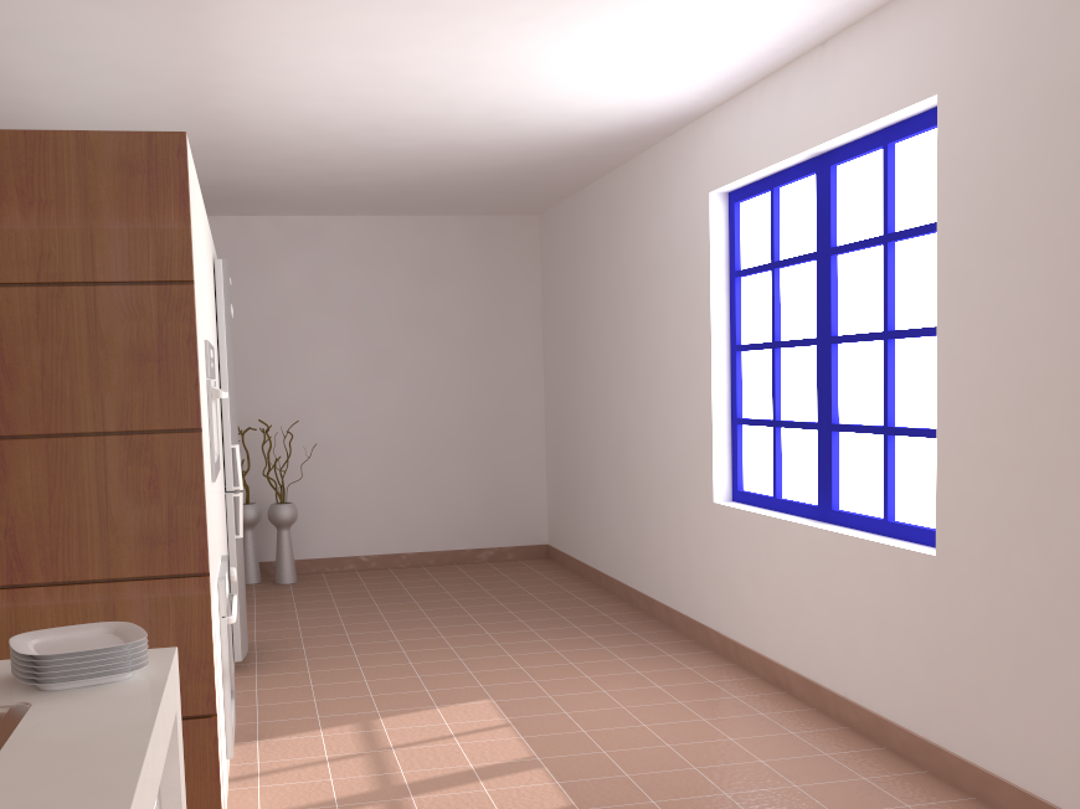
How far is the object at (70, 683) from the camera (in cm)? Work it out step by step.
Edge pixels: (17, 679), (136, 671)
True size ≈ 21.5 cm
Size in the image = √((136 - 17)² + (679 - 671)²) = 119 px
Focal length ≈ 1100 px
Depth = focal length · true size / size in the image = 1100 · 21.5 / 119 = 198.7 cm
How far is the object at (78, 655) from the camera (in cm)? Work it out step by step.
Edge pixels: (10, 656), (147, 656)
True size ≈ 24.7 cm
Size in the image = 147 - 10 = 137 px
Depth = focal length · true size / size in the image = 1100 · 24.7 / 137 = 198.3 cm
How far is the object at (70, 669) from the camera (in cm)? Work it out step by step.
Edge pixels: (11, 670), (147, 664)
True size ≈ 24.4 cm
Size in the image = √((147 - 11)² + (670 - 664)²) = 136 px
Depth = focal length · true size / size in the image = 1100 · 24.4 / 136 = 197.4 cm
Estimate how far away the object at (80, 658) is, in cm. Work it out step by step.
Edge pixels: (11, 665), (147, 656)
True size ≈ 24.6 cm
Size in the image = √((147 - 11)² + (665 - 656)²) = 136 px
Depth = focal length · true size / size in the image = 1100 · 24.6 / 136 = 199.0 cm
